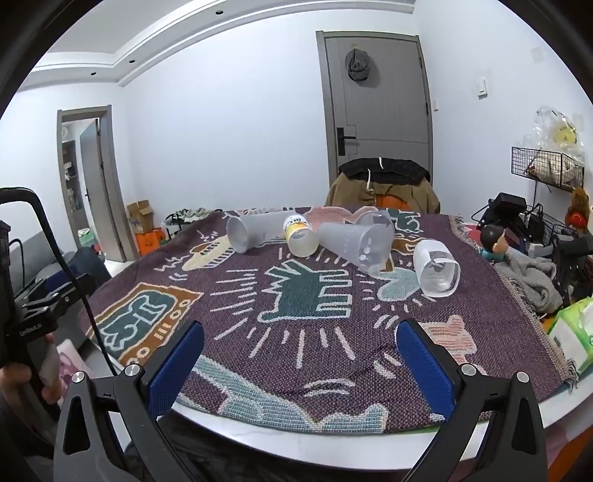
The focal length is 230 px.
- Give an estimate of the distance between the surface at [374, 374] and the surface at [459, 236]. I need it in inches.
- 19.1 in or so.
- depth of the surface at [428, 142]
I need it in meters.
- Approximately 1.523 m.
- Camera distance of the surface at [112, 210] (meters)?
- Estimated at 2.203 m.
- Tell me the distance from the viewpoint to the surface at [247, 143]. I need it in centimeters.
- 182.1 cm, roughly.
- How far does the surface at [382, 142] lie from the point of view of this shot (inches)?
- Roughly 63.9 in.
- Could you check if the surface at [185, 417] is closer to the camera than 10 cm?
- no
